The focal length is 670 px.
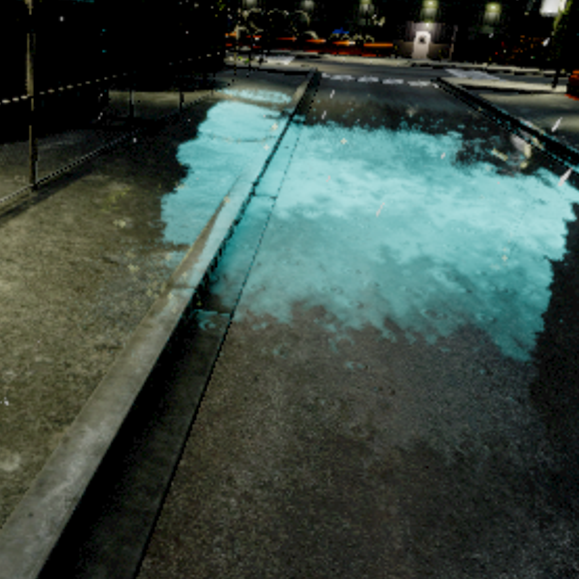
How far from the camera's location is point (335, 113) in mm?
23530

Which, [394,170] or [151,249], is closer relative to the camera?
[151,249]

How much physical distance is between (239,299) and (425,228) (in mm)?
4545

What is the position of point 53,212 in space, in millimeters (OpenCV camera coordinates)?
(-3504, -1157, 9441)

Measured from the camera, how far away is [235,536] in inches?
162

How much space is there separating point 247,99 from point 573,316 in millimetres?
20427

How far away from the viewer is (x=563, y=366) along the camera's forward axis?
690cm

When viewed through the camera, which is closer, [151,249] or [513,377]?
[513,377]

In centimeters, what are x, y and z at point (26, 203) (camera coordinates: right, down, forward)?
(-397, -130, 955)

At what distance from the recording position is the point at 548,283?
9.14m

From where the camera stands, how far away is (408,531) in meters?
4.40

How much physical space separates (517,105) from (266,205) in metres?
25.5

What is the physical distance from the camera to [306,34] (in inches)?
2753

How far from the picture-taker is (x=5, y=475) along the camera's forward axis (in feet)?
14.9

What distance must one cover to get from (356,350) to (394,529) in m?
2.45

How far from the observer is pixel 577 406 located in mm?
6202

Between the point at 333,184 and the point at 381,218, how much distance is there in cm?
223

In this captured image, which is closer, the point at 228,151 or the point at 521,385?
the point at 521,385

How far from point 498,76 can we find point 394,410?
51.9 meters

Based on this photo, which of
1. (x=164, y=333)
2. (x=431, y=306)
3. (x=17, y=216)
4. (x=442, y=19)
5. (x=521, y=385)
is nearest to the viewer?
(x=164, y=333)

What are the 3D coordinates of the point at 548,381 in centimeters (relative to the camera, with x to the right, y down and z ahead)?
(231, 82, 657)

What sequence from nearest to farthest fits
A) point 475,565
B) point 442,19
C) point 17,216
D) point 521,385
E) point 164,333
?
point 475,565, point 164,333, point 521,385, point 17,216, point 442,19

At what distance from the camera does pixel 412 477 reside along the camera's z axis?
4.92 metres
